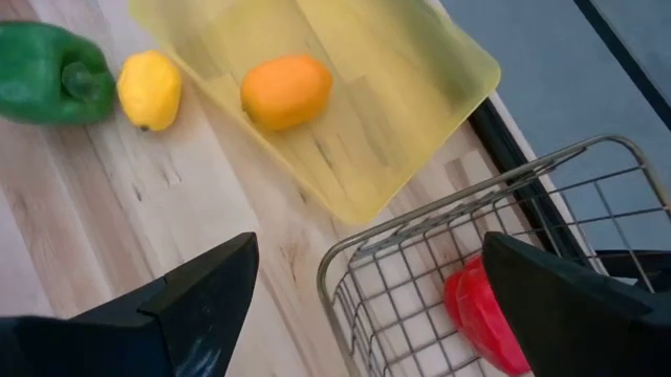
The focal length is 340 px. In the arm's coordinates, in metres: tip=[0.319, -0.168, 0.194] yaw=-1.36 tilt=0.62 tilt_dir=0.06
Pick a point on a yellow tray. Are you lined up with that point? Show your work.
Yellow tray: at (419, 116)
Spot straight below the gripper: (328, 269)
Offset right in the image ≈ 0.089 m
Offset up in the image ≈ 0.147 m
Image right, in the arm's axes = (cos(yaw), sin(yaw)) = (cos(-1.36), sin(-1.36)) = (0.209, -0.978)
Image up, in the arm's axes = (-sin(yaw), cos(yaw)) = (0.978, 0.209)
Move = offset right × image right + offset up × image up = 0.089 × (0.209, -0.978) + 0.147 × (0.978, 0.209) = (0.162, -0.056) m
New position = tip + move = (0.319, -0.168) + (0.162, -0.056) = (0.481, -0.224) m
Length of the move = √(0.162² + (-0.056)²) = 0.171 m
Lined up (within 0.02 m)? 0.171 ≥ 0.02, so no
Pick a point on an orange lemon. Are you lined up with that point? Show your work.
Orange lemon: at (285, 90)
Spot straight below the gripper: (328, 269)
Offset right in the image ≈ -0.040 m
Offset up in the image ≈ 0.137 m
Image right, in the arm's axes = (cos(yaw), sin(yaw)) = (cos(-1.36), sin(-1.36)) = (0.209, -0.978)
Image up, in the arm's axes = (-sin(yaw), cos(yaw)) = (0.978, 0.209)
Move = offset right × image right + offset up × image up = -0.040 × (0.209, -0.978) + 0.137 × (0.978, 0.209) = (0.126, 0.068) m
New position = tip + move = (0.319, -0.168) + (0.126, 0.068) = (0.445, -0.100) m
Length of the move = √(0.126² + 0.068²) = 0.143 m
Lined up (within 0.02 m)? 0.143 ≥ 0.02, so no
